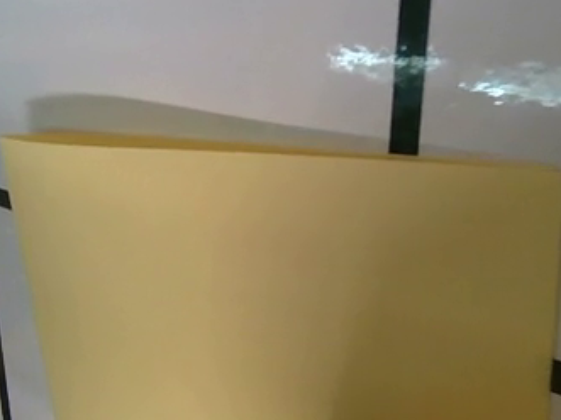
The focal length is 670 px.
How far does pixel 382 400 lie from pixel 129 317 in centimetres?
4.8

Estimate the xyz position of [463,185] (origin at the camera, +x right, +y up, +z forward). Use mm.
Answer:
(20, 3, 72)

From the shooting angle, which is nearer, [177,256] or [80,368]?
[177,256]

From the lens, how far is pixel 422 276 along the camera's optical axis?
77mm

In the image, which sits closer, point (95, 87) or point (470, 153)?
point (470, 153)

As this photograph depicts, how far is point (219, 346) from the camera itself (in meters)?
0.100

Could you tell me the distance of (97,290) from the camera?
11.7 cm

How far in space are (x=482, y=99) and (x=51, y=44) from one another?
7.7cm

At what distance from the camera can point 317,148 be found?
0.280 feet

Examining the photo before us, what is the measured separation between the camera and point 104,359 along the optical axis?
0.121 m

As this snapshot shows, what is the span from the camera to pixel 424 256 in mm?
77

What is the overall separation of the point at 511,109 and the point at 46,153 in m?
0.078

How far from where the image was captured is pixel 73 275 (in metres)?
0.120

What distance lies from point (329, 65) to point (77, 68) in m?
0.051

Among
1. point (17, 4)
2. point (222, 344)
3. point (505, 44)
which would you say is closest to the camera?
point (505, 44)

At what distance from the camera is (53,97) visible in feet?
0.391

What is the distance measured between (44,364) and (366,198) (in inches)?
3.37

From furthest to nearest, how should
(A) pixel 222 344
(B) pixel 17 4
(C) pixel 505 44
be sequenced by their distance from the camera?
(B) pixel 17 4 > (A) pixel 222 344 > (C) pixel 505 44

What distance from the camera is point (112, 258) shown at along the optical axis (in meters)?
0.112

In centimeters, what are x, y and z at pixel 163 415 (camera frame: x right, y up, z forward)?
(-2.0, -3.5, 11.3)

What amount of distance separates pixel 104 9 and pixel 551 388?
83mm

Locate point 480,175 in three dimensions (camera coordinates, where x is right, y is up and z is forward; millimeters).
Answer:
(21, 4, 71)

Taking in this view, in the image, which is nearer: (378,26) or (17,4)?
(378,26)
